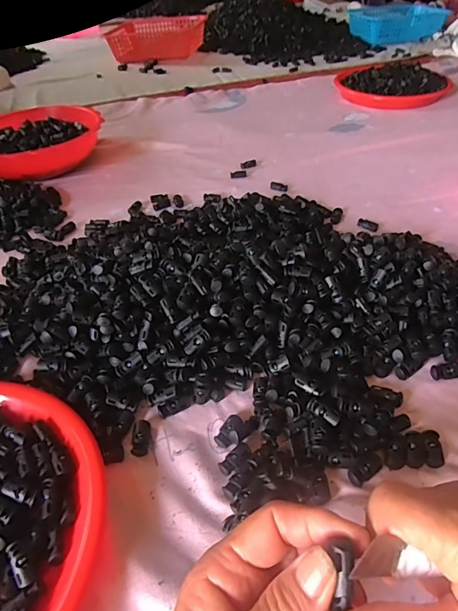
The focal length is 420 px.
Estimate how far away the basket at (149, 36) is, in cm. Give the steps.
Endpoints: (107, 43), (204, 34)
True size ≈ 30.2 cm
Size in the image = √((204 − 107)² + (43 − 34)²) = 97 px
Depth = focal length × true size / size in the image = 420 × 30.2 / 97 = 130.8 cm
